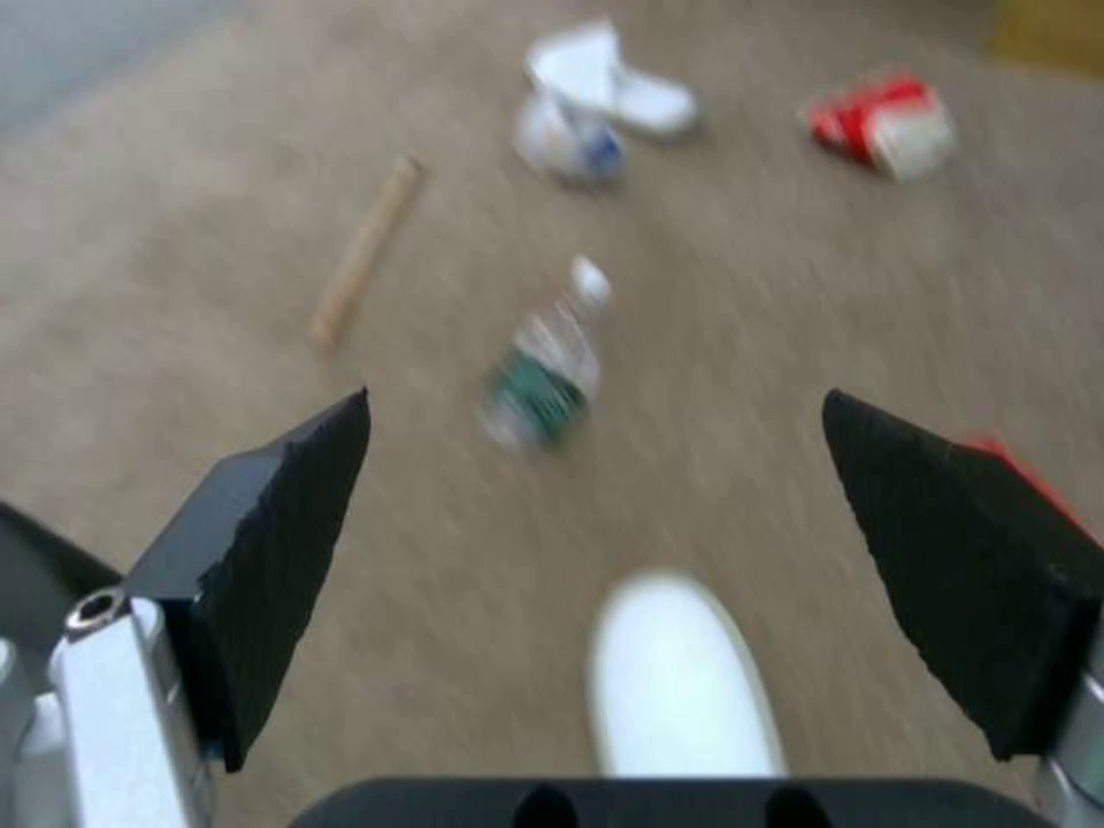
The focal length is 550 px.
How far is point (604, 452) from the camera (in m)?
0.478
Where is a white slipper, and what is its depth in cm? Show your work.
Location: (680, 708)
Endpoints: (589, 675), (758, 675)
Size in the image = 758 - 589 = 169 px
True size ≈ 10.9 cm
Distance from the camera = focal length * true size / size in the image = 550 * 10.9 / 169 = 35.5 cm
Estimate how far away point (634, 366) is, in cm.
52.3
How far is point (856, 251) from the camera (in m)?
0.572
